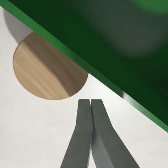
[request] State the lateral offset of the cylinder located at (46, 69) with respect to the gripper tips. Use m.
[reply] 0.029 left
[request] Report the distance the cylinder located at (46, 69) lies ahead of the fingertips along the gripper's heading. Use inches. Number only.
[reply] 0.6
